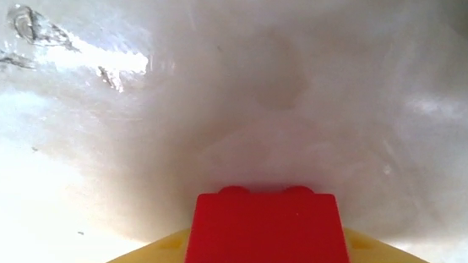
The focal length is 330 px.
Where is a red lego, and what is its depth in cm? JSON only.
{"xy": [267, 257], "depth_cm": 6.4}
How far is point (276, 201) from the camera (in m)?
0.075
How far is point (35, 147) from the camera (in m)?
0.075
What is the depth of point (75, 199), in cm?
8.5
